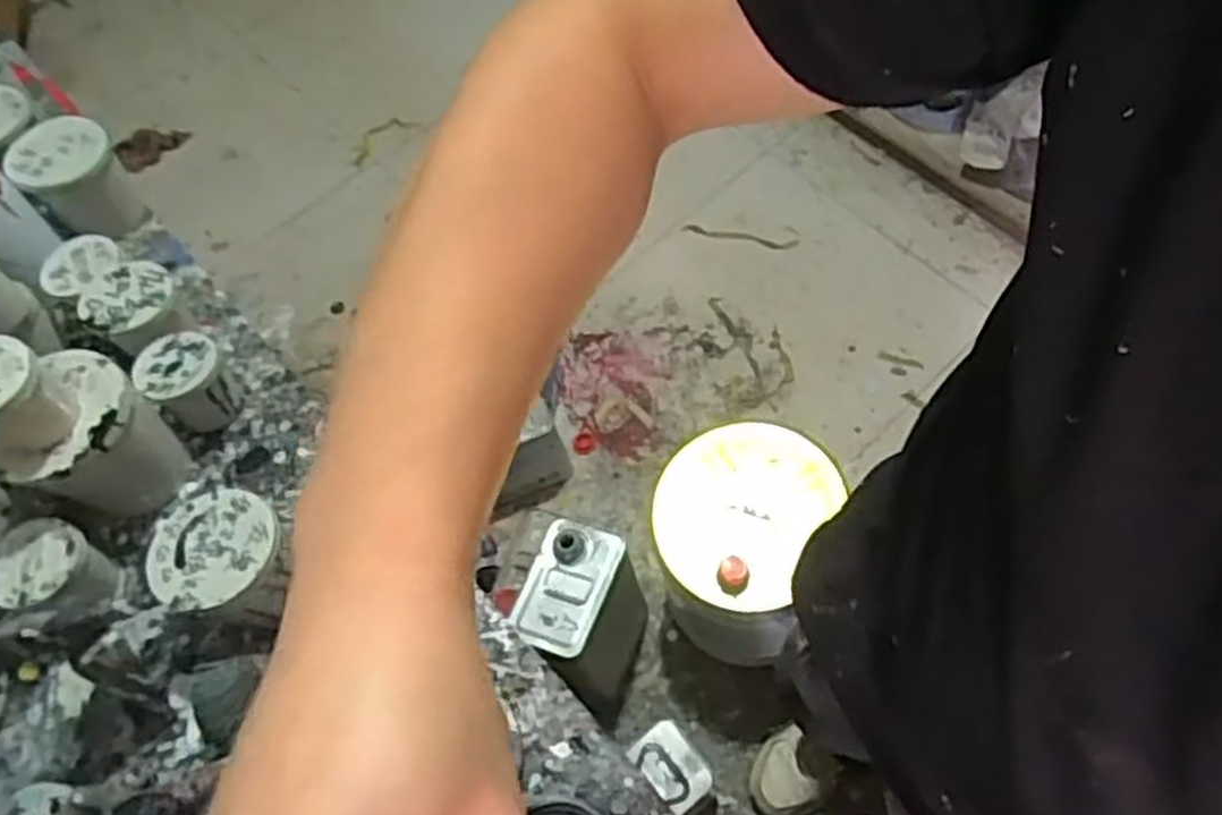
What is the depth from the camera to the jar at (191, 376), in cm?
81.0
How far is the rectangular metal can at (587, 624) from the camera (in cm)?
123.8
